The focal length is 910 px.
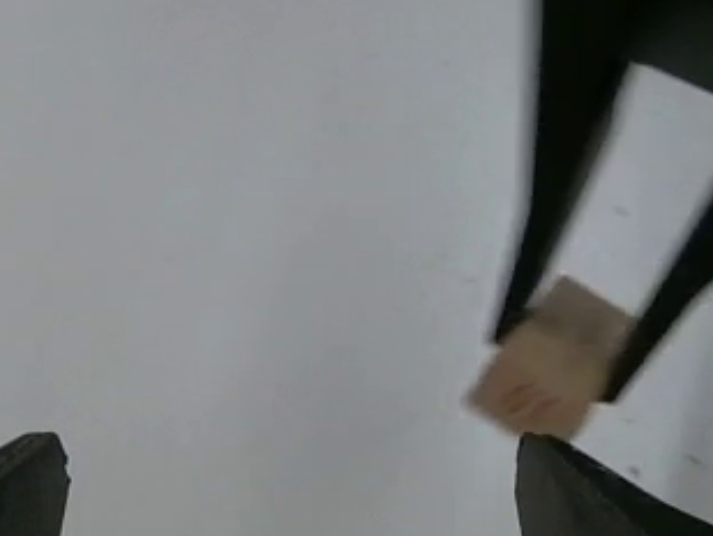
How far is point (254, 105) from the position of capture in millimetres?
541

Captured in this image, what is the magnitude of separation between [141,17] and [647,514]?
54.0 cm

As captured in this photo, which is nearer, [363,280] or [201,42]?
[363,280]

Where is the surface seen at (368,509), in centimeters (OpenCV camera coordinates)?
(0.6, 12.5, 46.0)

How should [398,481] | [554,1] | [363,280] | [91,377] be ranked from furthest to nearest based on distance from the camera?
[91,377] → [363,280] → [398,481] → [554,1]

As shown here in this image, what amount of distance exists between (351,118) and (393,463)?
0.635 ft

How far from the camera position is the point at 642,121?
1.538 feet

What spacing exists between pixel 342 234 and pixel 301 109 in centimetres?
8.1

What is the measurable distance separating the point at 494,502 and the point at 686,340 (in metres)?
0.120

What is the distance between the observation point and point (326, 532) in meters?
0.464

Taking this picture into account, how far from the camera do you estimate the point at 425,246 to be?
48.7 cm

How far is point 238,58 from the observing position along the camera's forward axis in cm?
55.2

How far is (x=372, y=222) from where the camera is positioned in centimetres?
50.0

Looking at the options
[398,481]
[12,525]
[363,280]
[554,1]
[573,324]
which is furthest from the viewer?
[363,280]

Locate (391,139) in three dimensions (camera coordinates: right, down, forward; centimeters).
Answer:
(1.8, -7.0, 50.8)

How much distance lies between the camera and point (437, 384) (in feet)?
1.530

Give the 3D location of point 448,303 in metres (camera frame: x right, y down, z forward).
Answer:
(0.048, 0.019, 0.475)

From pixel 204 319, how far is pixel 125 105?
152 mm

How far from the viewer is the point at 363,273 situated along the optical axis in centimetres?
49.4

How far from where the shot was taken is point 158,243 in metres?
0.538

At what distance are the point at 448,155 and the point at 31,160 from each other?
0.897 feet

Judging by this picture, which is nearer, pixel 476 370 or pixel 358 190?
pixel 476 370
